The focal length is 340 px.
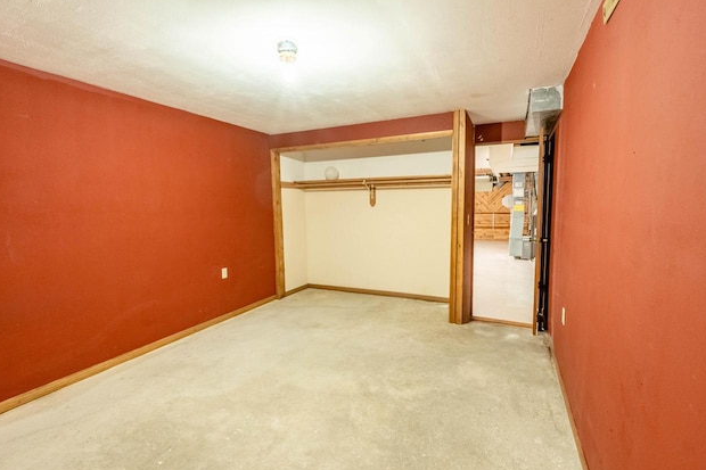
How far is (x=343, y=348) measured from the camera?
9.87ft

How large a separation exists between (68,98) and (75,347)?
1.84m

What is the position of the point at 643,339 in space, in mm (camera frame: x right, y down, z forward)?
(876, 316, 1014)

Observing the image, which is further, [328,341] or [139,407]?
[328,341]

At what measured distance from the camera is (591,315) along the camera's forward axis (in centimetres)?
163

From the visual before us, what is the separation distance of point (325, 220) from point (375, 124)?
186cm

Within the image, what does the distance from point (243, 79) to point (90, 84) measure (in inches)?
47.1

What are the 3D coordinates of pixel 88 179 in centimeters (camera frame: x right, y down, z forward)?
(-204, -43, 260)

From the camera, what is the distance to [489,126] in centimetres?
389

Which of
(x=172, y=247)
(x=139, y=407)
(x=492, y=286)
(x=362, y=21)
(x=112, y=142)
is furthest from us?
(x=492, y=286)

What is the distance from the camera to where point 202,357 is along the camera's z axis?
288 centimetres

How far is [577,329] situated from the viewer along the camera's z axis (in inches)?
75.6

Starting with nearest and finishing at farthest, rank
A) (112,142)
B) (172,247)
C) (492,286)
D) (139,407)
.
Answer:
(139,407) → (112,142) → (172,247) → (492,286)

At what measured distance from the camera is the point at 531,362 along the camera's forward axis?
2702 mm

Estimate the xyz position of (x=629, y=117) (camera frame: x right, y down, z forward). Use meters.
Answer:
(0.99, -0.42, 1.20)

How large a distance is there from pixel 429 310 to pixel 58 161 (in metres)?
3.77

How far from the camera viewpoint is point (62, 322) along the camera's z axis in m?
2.45

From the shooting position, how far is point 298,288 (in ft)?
16.8

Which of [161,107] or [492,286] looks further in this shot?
[492,286]

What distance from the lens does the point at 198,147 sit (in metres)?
3.46

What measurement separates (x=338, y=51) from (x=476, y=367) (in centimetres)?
248

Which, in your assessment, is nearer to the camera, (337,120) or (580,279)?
(580,279)

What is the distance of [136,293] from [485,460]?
2910 mm
